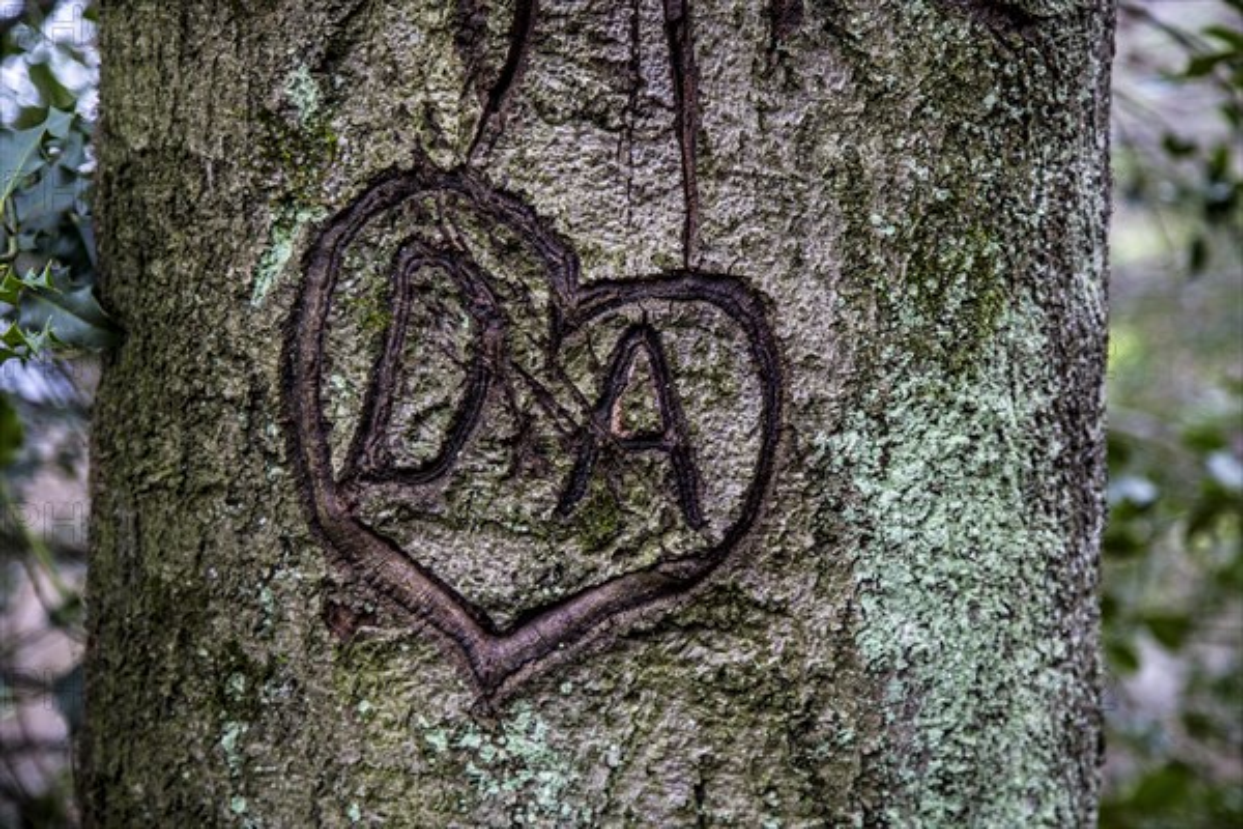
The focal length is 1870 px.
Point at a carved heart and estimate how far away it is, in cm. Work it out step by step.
Position in the image: (469, 413)
Edge pixels: (311, 247), (697, 583)
Span in pixels = sqrt((697 - 311)^2 + (583 - 247)^2) = 512 px
Actual span ≈ 22.6 cm
Depth = focal length * actual span / span in pixels = 1870 * 22.6 / 512 = 82.5 cm
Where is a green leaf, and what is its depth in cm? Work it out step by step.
Position in the image: (69, 318)
Edge pixels: (23, 301), (117, 332)
Span in pixels = sqrt((117 - 23)^2 + (332 - 301)^2) = 99 px
Actual span ≈ 4.7 cm
Depth = focal length * actual span / span in pixels = 1870 * 4.7 / 99 = 88.8 cm
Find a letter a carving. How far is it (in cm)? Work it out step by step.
Position in the image: (643, 440)
Edge pixels: (632, 326), (692, 527)
Span in pixels = sqrt((692 - 632)^2 + (527 - 326)^2) = 210 px
Actual span ≈ 9.3 cm
Depth = focal length * actual span / span in pixels = 1870 * 9.3 / 210 = 82.8 cm
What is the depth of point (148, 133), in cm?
88.3
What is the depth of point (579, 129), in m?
0.820
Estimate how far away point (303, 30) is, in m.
0.835
